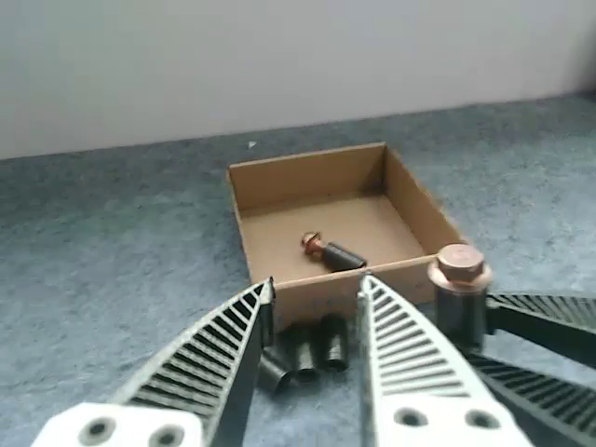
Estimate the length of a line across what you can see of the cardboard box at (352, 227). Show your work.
Real size ≈ 16.5 cm
Edge pixels: (244, 249), (440, 211)
Size in pixels = √((440 − 244)² + (249 − 211)²) = 200 px
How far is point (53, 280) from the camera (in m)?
0.341
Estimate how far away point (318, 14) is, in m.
0.446
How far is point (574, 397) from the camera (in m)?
0.130
